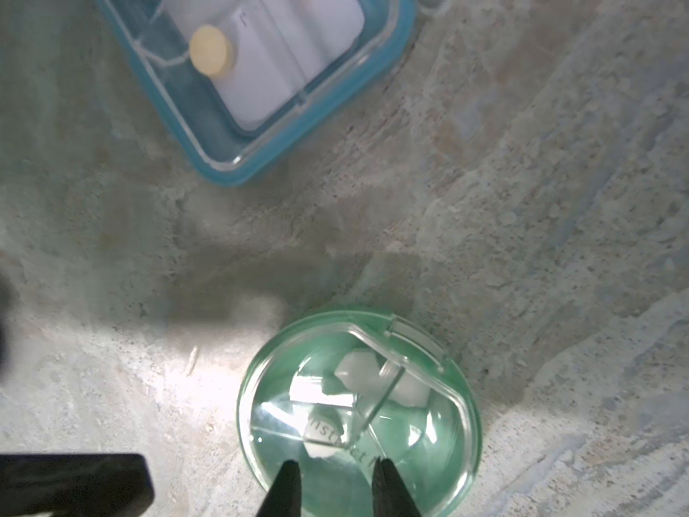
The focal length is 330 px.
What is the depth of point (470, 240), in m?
0.10
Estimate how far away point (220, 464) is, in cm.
14.0
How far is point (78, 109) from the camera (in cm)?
11.3
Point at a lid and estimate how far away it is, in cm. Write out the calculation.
Location: (355, 392)
Edges: (243, 450), (471, 396)
Apparent span = √((471 − 243)² + (450 − 396)²) = 234 px
Real span ≈ 7.9 cm
Depth = focal length × real span ÷ apparent span = 330 × 7.9 ÷ 234 = 11.1 cm
